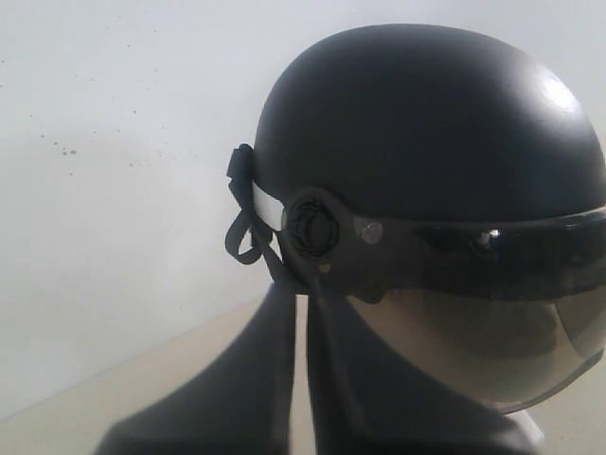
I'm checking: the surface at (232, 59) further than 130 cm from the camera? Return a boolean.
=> false
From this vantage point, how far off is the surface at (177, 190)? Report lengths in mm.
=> The camera is 669 mm from the surface at (177, 190).
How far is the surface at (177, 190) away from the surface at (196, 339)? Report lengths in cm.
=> I get 22.0 cm.
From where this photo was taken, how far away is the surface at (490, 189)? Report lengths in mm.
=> Maybe 216 mm.
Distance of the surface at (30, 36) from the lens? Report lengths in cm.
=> The camera is 55.0 cm from the surface at (30, 36).
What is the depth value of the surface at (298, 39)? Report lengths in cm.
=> I'd say 71.7 cm.
